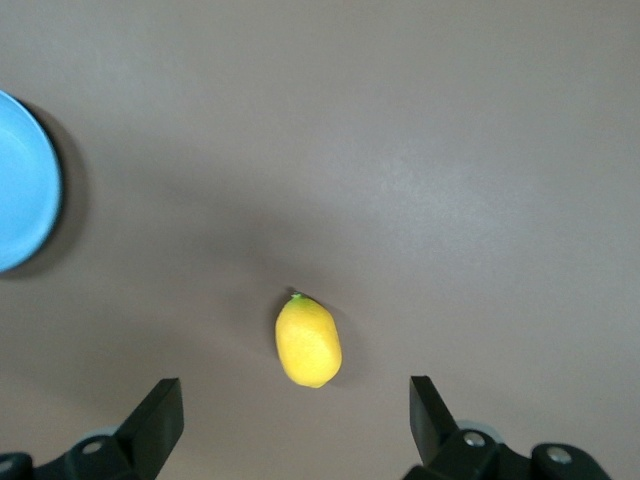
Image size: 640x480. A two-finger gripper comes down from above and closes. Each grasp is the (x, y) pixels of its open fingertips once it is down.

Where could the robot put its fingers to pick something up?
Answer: [[271, 348], [347, 326]]

